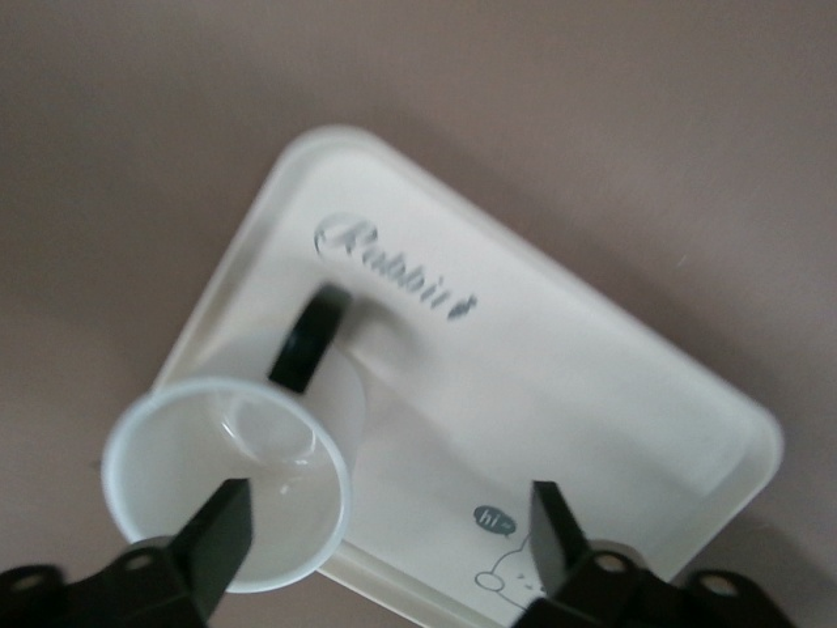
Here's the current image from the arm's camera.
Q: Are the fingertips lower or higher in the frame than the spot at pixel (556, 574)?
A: higher
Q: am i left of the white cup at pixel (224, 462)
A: no
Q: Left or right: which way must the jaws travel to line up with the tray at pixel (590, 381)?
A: right
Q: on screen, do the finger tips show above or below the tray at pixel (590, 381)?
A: below
